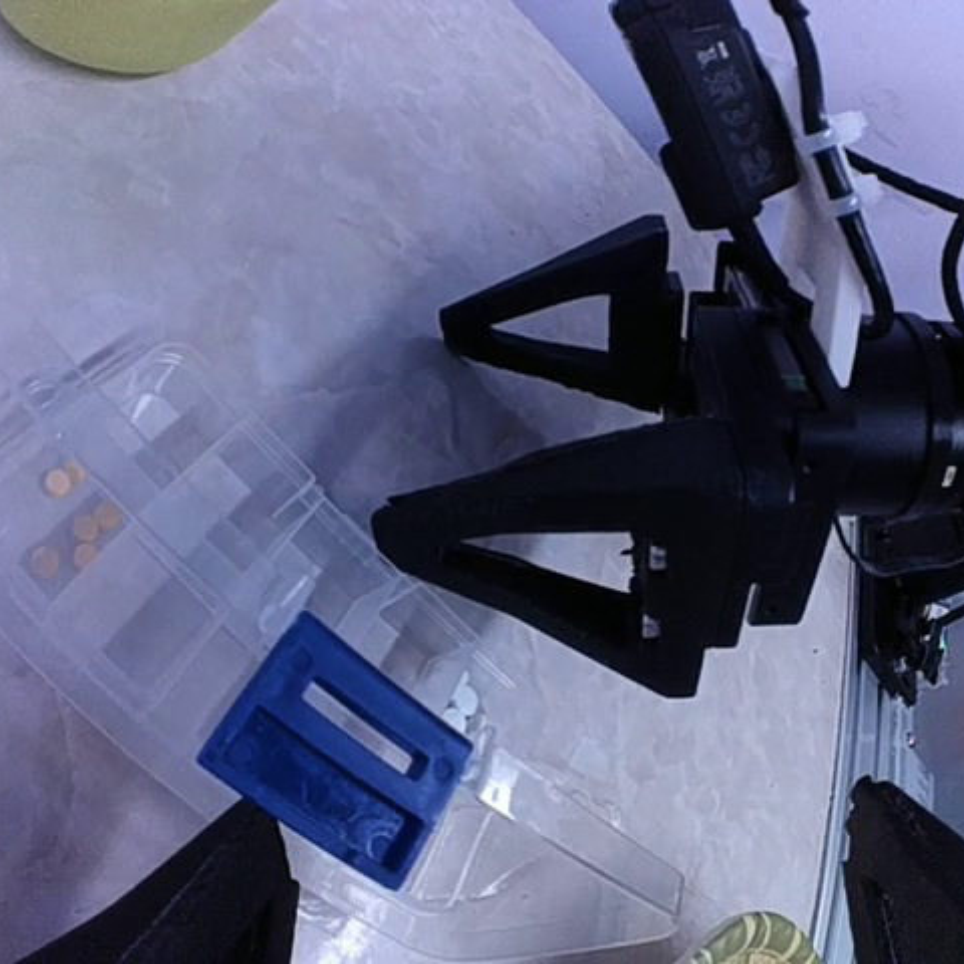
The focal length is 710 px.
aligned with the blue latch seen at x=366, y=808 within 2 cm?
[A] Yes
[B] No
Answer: [B] No
